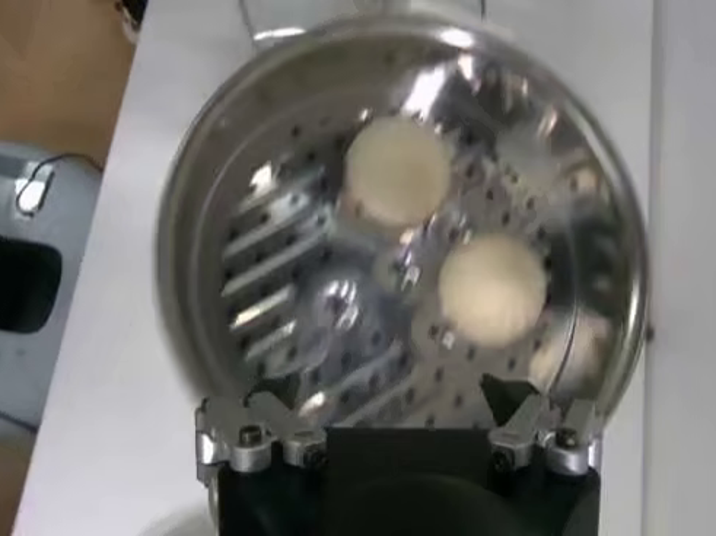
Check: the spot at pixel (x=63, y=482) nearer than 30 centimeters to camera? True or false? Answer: False.
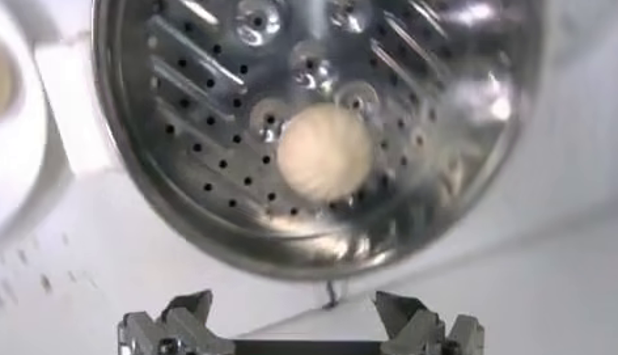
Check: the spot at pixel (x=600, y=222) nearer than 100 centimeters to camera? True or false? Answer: True.
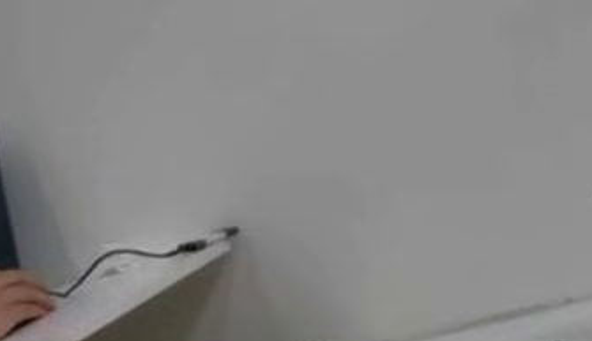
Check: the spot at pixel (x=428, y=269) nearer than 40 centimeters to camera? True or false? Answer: False.
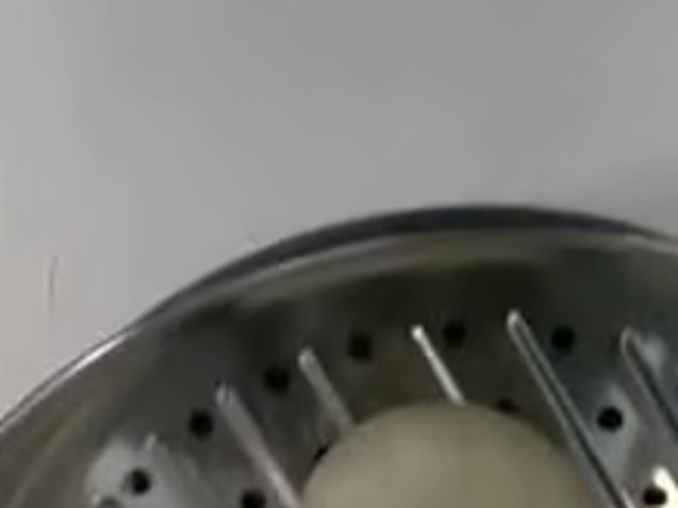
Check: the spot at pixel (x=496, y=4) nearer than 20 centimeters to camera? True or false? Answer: False.
